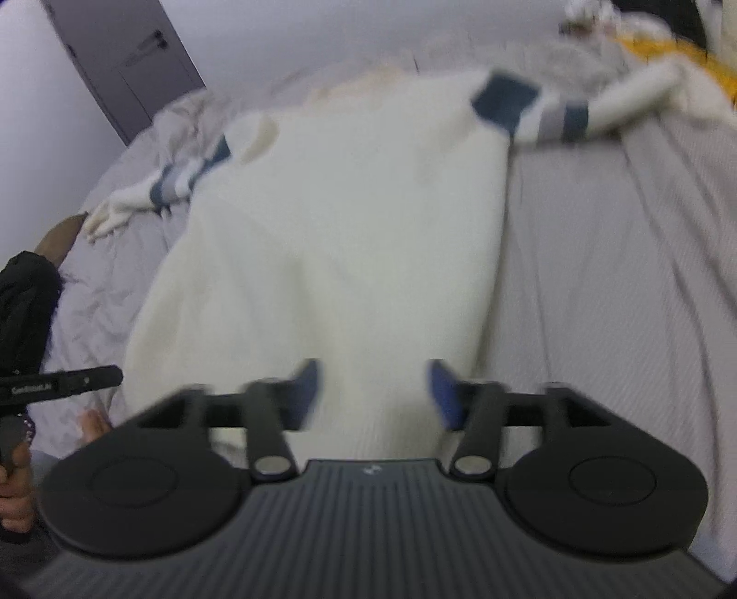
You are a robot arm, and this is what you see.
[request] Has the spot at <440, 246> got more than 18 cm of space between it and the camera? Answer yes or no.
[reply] Yes
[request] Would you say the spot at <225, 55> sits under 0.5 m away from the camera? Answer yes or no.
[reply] No
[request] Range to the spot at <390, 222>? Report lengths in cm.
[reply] Estimated at 36.7 cm.
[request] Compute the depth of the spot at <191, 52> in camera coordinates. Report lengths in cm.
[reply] 103.3 cm or so.
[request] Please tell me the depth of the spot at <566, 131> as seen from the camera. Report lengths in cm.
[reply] 37.6 cm from the camera.
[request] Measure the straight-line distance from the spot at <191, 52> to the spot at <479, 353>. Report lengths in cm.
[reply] I'd say 159.5 cm.
